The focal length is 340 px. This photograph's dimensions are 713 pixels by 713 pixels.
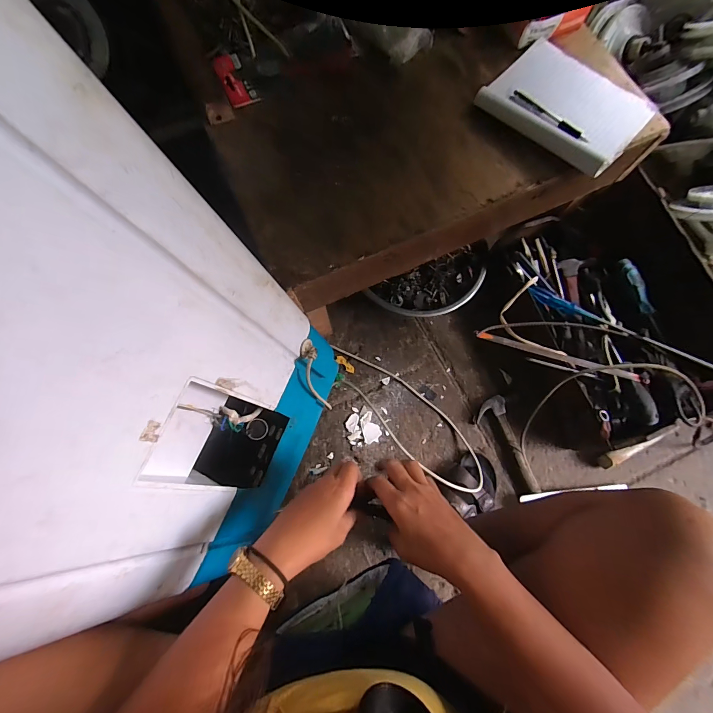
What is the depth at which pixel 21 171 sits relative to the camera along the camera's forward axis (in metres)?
0.188

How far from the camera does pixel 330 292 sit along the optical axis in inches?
21.39

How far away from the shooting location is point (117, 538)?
0.300 metres

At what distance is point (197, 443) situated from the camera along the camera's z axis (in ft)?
1.332

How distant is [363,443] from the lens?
0.733 meters

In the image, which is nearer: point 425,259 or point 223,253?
point 223,253

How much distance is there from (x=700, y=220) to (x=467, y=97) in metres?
0.452

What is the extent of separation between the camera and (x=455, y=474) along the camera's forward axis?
2.323 ft

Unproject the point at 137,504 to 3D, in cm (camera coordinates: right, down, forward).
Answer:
(-19.7, 13.3, 30.9)

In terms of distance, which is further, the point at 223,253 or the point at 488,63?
the point at 488,63

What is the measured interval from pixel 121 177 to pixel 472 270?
2.176 feet

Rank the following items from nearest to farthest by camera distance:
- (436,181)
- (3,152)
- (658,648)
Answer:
(3,152) → (658,648) → (436,181)

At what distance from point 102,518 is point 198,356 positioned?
0.153 metres

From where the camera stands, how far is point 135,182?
0.786 feet

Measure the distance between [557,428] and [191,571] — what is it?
72.7 cm

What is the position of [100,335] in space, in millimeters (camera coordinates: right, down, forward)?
(-183, -15, 246)

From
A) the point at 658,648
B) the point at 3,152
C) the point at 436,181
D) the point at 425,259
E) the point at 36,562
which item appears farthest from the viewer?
the point at 425,259

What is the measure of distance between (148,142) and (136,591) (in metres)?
0.400

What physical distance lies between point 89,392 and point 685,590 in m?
0.510

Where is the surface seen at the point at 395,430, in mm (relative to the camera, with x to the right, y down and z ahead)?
(86, 161, 746)

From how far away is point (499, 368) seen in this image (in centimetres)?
76.9

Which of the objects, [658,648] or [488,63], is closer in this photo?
[658,648]

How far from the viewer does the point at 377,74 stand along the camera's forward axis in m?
0.550
